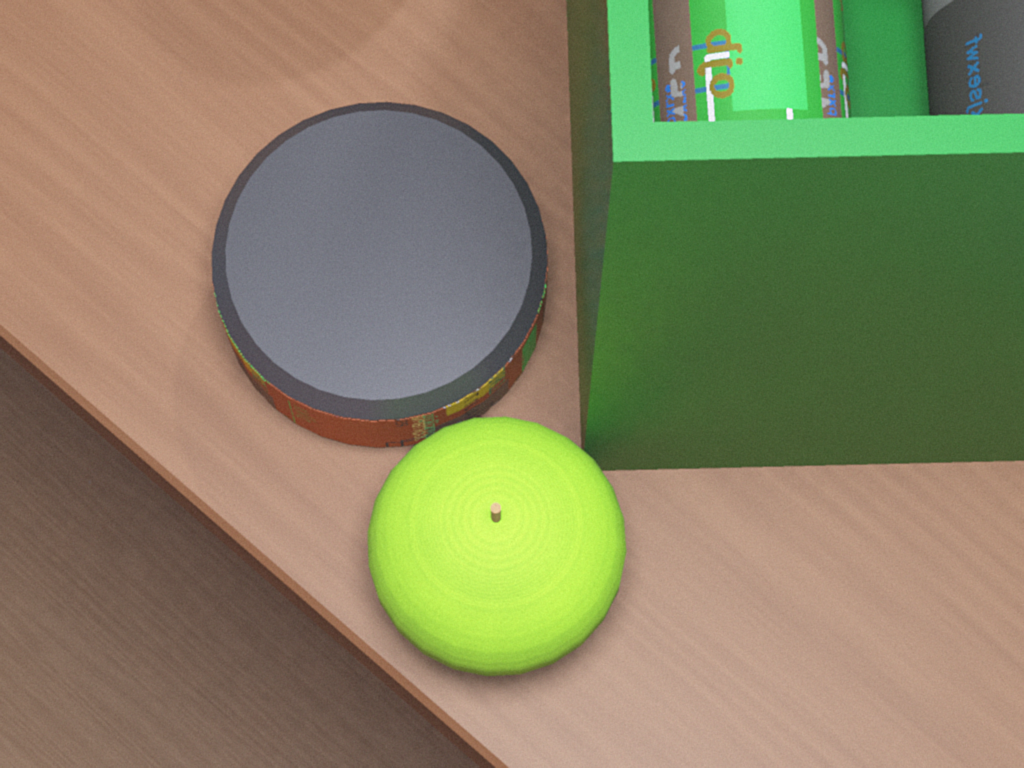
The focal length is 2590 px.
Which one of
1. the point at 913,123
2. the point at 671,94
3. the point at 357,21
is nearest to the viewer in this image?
the point at 913,123

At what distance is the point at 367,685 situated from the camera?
4.139 ft

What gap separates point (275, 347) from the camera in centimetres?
64.3

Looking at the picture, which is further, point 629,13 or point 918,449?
point 918,449

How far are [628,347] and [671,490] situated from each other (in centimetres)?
10.9

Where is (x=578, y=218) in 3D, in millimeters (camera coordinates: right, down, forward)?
(17, -42, 650)

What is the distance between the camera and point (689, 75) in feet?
2.095

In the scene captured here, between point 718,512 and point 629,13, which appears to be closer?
point 629,13

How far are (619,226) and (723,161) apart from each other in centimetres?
3.7

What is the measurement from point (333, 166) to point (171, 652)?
649 mm

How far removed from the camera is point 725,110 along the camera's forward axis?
0.633 meters

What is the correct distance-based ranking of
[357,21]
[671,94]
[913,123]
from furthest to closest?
[357,21] > [671,94] > [913,123]

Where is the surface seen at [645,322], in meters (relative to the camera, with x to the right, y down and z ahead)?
(0.028, -0.013, 0.550)

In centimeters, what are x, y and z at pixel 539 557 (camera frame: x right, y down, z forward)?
(0.6, 4.1, 60.6)

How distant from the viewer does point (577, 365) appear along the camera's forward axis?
678 millimetres

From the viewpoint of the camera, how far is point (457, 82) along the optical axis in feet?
2.299

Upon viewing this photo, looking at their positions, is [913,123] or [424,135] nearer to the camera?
[913,123]

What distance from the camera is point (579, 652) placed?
65.7 cm

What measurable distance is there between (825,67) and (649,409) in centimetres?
9.9

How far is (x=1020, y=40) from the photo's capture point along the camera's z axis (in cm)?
63.7

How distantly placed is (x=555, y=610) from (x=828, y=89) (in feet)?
0.481

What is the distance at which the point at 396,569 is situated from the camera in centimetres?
61.4

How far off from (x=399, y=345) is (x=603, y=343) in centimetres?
9.3
